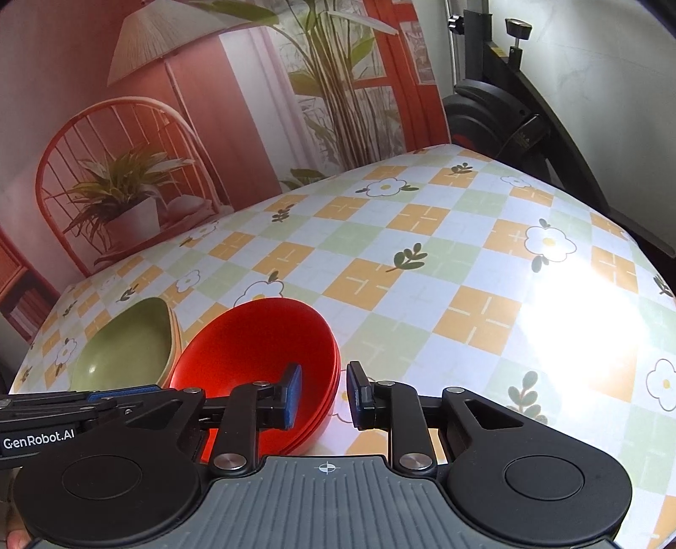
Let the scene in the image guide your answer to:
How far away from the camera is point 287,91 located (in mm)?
510

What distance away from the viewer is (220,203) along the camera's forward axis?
24.94 inches

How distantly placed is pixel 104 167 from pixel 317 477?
0.692 m

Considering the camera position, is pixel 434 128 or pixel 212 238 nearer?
pixel 212 238

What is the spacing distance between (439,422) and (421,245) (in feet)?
0.785

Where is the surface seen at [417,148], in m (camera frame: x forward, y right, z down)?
(0.610, 0.204, -0.317)

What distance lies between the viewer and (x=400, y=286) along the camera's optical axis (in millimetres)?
270

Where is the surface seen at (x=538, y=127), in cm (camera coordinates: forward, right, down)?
(43.5, 41.4, -32.2)

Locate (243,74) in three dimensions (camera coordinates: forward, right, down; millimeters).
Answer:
(466, -148, -408)

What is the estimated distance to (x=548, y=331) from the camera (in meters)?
0.190

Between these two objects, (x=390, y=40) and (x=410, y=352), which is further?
(x=390, y=40)

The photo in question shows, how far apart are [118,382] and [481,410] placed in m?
0.333

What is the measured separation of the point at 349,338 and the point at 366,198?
22.6 centimetres

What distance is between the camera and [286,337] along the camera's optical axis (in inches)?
7.48

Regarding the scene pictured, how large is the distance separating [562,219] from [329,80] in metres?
0.481

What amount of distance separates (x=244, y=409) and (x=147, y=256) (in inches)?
20.91

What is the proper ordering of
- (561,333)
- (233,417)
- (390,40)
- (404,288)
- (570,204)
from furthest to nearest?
(390,40) → (570,204) → (404,288) → (561,333) → (233,417)

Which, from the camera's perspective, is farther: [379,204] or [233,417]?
[379,204]

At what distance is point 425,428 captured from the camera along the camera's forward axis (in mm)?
70

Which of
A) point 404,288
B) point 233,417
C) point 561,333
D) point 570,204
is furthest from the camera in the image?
point 570,204

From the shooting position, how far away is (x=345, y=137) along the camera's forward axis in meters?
0.588

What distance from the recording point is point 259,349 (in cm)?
20.1

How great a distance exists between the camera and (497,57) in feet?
1.397
